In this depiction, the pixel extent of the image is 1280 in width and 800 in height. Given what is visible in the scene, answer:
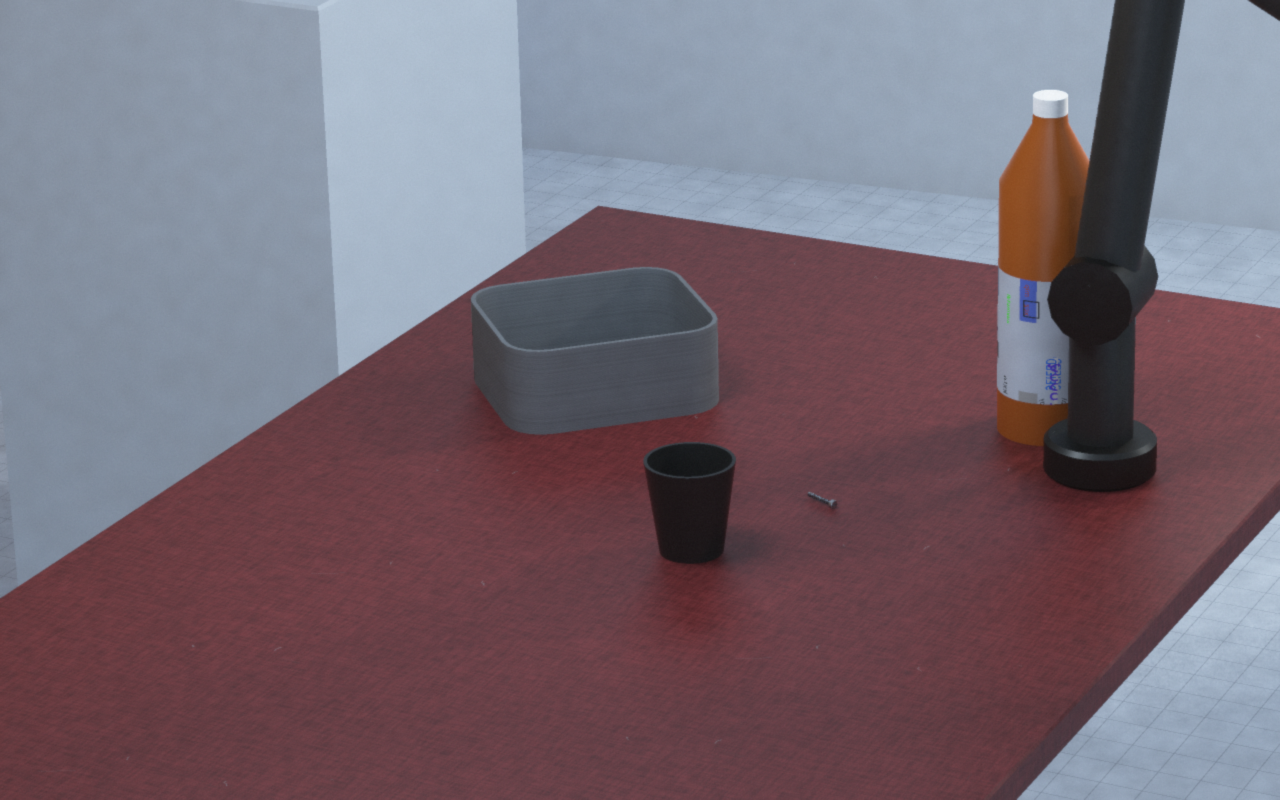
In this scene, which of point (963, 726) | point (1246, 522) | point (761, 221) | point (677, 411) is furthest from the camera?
point (761, 221)

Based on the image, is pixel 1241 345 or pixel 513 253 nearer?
pixel 1241 345

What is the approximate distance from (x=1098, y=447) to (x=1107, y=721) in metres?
1.426

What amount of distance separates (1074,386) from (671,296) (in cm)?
47.2

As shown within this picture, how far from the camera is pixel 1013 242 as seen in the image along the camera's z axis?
11.912 feet

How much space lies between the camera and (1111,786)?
4.812m

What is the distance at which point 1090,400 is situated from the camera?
357.9cm

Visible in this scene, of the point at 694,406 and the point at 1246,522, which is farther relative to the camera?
the point at 694,406

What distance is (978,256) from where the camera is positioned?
21.180ft

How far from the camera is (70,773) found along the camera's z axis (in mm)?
3146

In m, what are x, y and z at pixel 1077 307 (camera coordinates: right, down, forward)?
(0.371, -0.078, 3.539)

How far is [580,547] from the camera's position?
11.513 feet

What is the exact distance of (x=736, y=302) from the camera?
403.7 centimetres

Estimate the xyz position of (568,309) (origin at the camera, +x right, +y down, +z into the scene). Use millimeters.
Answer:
(-67, -84, 3895)

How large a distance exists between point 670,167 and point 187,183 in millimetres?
2109

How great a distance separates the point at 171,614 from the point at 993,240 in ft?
10.762

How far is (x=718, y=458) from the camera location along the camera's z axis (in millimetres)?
3492
